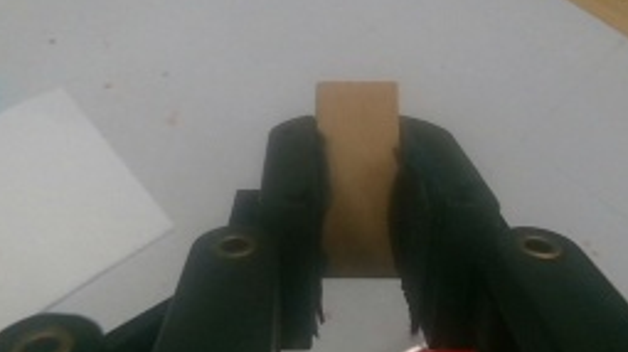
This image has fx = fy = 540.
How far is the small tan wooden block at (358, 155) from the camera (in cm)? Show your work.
Physical size: about 3.6 cm
Endpoints: (358, 82), (358, 276)
Apparent size = 276 - 82 = 194 px
Distance = focal length * physical size / apparent size = 540 * 3.6 / 194 = 10.0 cm
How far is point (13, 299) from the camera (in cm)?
22.1
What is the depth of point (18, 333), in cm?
6.1
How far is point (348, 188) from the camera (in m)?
0.097
